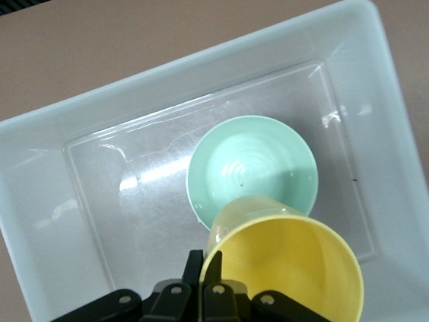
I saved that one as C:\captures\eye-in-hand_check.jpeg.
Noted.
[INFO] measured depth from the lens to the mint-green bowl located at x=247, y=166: 31 cm
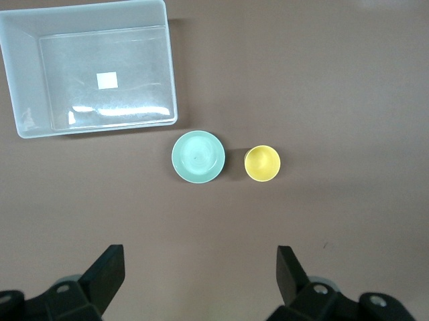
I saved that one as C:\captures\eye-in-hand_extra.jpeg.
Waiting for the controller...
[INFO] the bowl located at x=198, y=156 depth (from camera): 63 cm
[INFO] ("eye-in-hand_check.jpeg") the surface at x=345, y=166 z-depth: 30 cm
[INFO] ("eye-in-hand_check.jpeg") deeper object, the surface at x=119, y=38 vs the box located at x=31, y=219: the surface at x=119, y=38
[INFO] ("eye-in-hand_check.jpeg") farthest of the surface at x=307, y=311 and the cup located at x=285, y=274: the cup located at x=285, y=274
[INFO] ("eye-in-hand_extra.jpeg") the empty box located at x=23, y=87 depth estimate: 54 cm
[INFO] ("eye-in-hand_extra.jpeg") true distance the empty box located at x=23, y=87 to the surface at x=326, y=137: 68 cm
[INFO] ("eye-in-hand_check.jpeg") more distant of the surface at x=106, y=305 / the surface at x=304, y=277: the surface at x=304, y=277
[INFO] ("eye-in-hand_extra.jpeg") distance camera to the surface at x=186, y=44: 59 cm
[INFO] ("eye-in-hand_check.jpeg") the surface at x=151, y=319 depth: 9 cm
